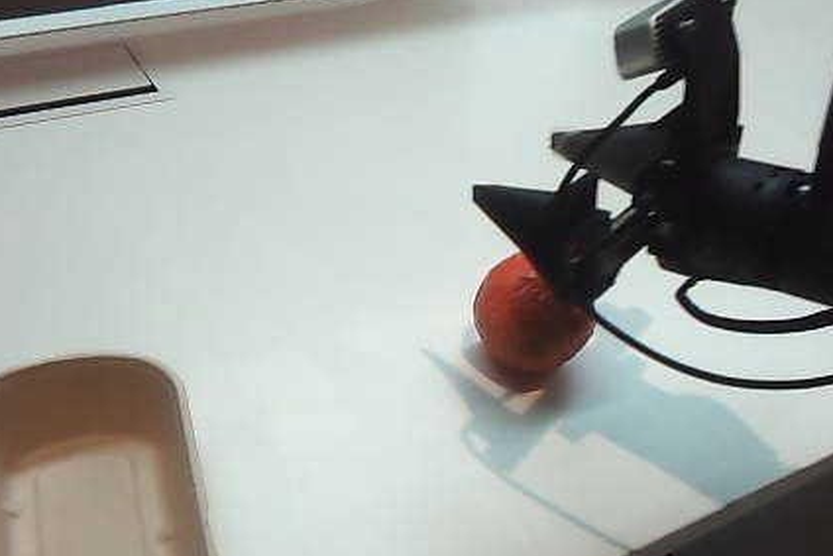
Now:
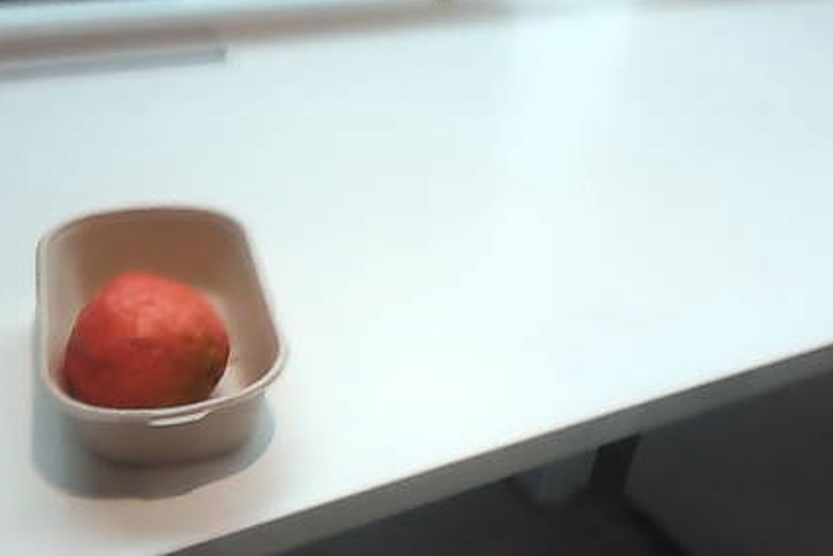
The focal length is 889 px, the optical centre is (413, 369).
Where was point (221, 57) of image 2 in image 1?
[144, 86]
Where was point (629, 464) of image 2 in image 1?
hidden
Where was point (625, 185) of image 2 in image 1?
hidden
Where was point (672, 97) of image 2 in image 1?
hidden
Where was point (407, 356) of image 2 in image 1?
[356, 515]
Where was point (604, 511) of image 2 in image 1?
hidden
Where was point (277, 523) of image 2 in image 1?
out of view
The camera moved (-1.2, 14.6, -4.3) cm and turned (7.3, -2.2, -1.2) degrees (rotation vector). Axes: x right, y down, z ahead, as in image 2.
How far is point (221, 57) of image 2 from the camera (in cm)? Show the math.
Same point in image 1: (144, 86)
Lens distortion: small
Corrected for the turn = (144, 86) rotated by (-7.3, 2.2, 1.2) degrees = (193, 204)
Disparity in y = 204 - 57 = 147 px
Pixels from centre = 204 - 369 = -165 px
Depth = (focal length * move down - pixels from centre * move ahead) / disparity = (889 * 14.6 - (-165) * (-4.3)) / 147 = (12979.4 - 709.5) / 147 = 12269.9 / 147 = 83.5 cm
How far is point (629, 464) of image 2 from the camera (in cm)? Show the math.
Same point in image 1: hidden, so can't triangulate
Depth by eye ~ 141.1 cm
